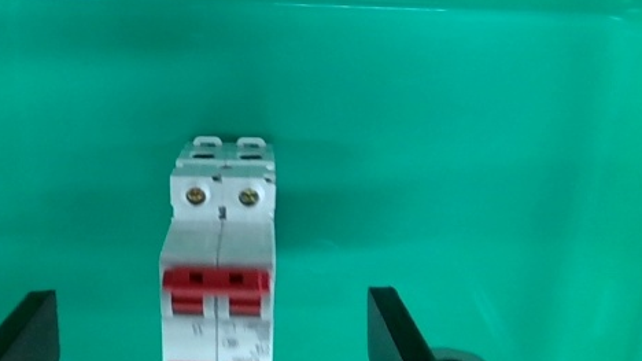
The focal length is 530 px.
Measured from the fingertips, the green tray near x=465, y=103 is 0.124 m away.
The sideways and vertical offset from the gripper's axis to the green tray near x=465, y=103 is 0.098 m to the right and 0.055 m up.
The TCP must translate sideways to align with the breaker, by 0.002 m to the right.
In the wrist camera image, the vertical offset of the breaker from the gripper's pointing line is 0.013 m up.
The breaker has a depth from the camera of 0.167 m.
